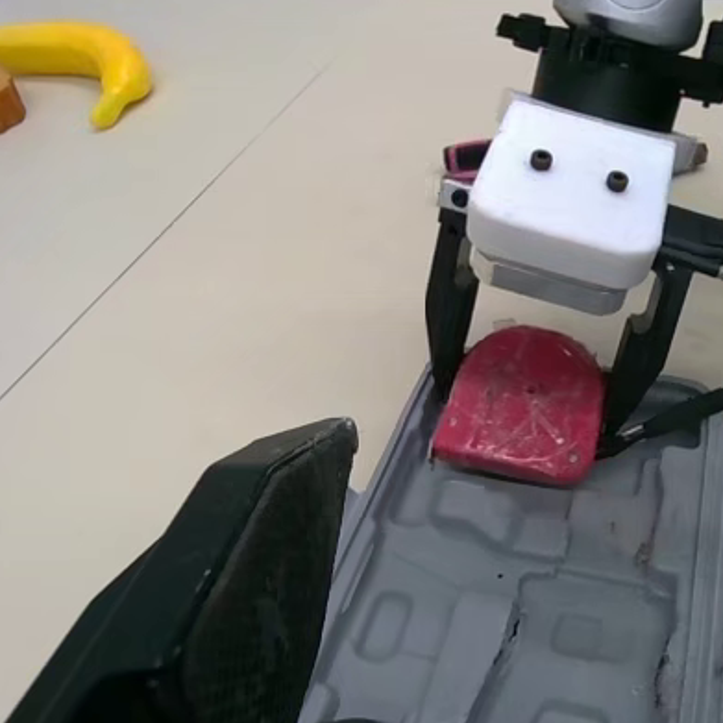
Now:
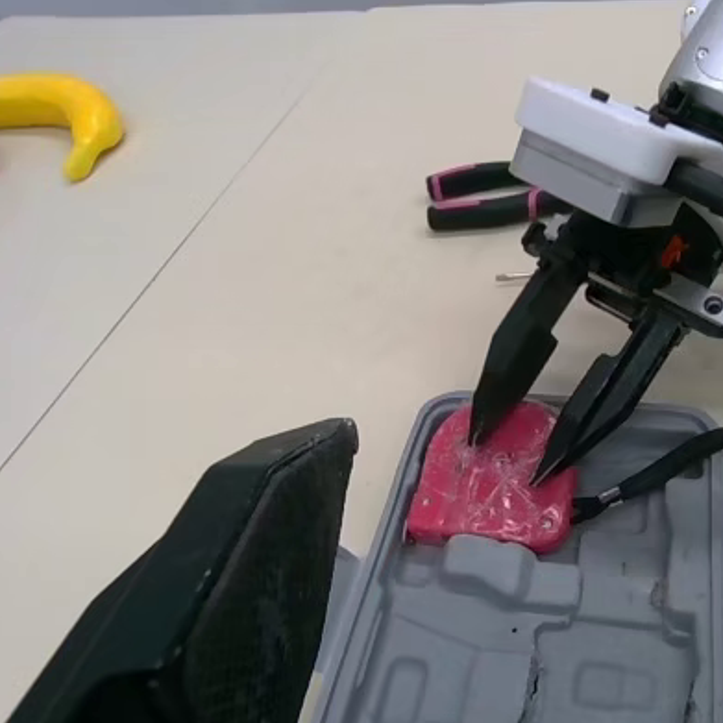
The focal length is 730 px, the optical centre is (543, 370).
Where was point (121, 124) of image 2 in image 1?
[150, 78]
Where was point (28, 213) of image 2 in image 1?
[60, 151]
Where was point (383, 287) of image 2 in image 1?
[400, 247]
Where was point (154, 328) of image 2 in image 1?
[173, 268]
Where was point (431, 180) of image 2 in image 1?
[448, 151]
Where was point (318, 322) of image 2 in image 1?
[334, 275]
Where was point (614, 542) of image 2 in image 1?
[605, 502]
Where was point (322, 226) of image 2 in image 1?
[345, 185]
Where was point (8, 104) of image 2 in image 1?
[49, 45]
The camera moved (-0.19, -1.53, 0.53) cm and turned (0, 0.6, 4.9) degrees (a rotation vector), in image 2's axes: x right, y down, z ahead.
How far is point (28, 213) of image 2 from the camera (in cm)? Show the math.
Same point in image 1: (60, 151)
Lens distortion: too large to triangulate
Depth by eye ≈ 47.4 cm
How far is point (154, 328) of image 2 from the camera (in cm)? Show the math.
Same point in image 1: (173, 268)
Lens distortion: small
Corrected for the turn = (173, 268) rotated by (0, -0.6, -4.9) degrees = (156, 300)
Disparity in y = 300 - 328 = -28 px
Pixels from centre = 300 - 370 = -70 px
Depth = (focal length · move down - pixels from centre · move ahead) / disparity = (730 · (-1.53) - (-70) · 0.53) / (-28) = (-1116.9 - (-37.1)) / (-28) = -1079.8 / (-28) = 38.6 cm
